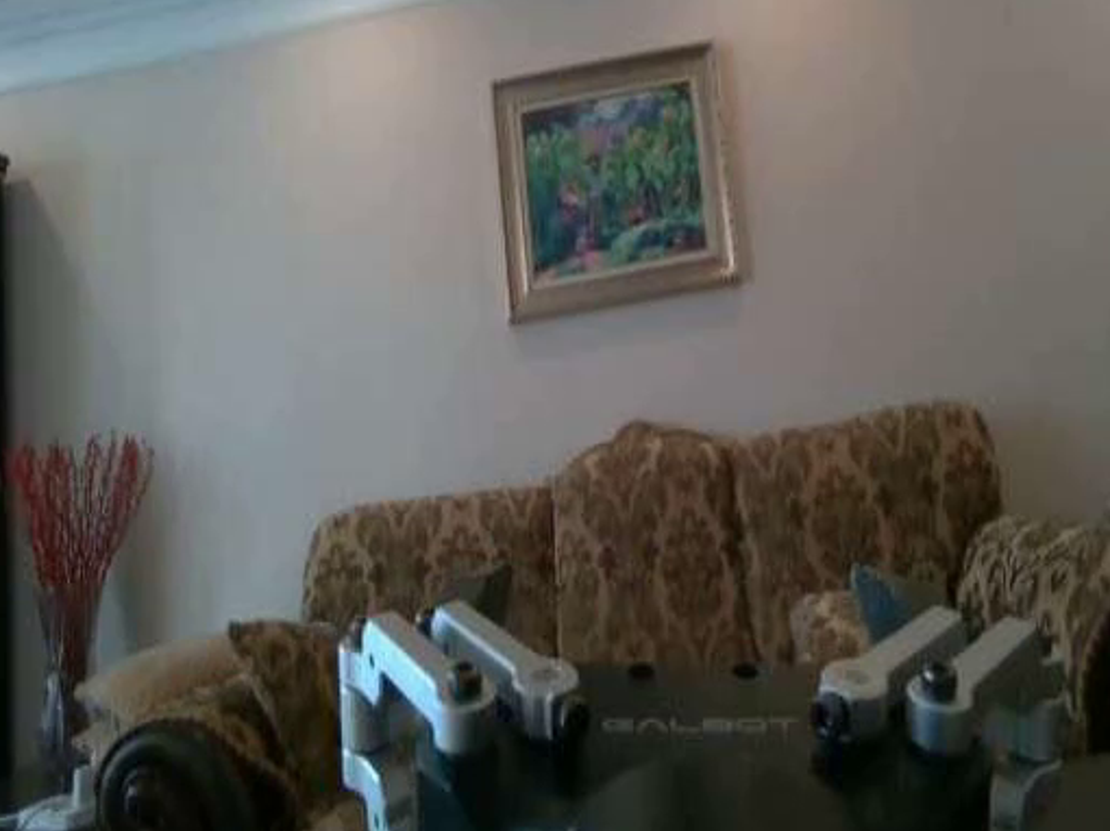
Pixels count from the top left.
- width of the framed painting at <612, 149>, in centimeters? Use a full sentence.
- The framed painting at <612, 149> is approximately 77.0cm in width.
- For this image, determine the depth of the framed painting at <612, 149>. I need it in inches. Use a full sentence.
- The framed painting at <612, 149> is at a depth of 96.1in.
